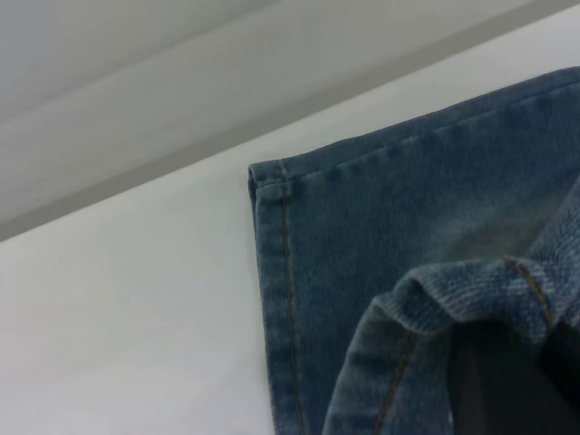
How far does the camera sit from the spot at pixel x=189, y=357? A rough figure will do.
30 centimeters
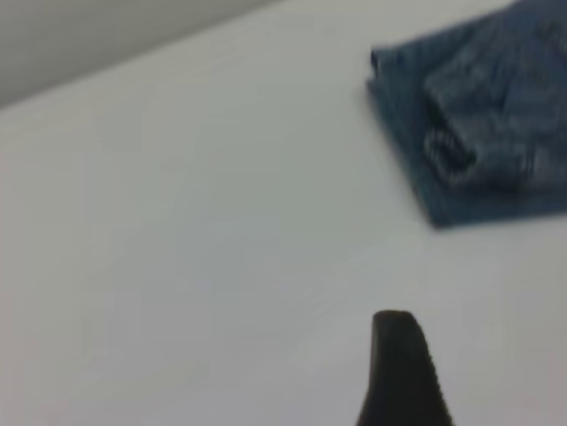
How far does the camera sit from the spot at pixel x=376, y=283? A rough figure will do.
57 centimeters
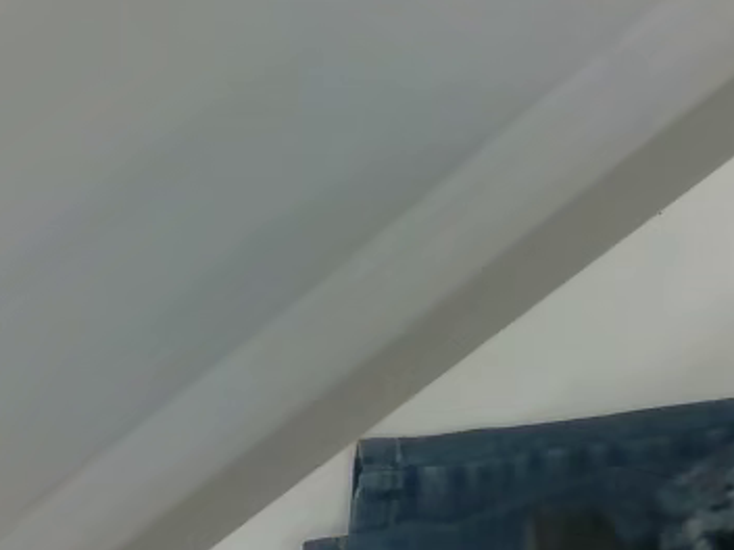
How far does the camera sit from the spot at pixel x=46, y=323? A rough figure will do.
50 centimeters
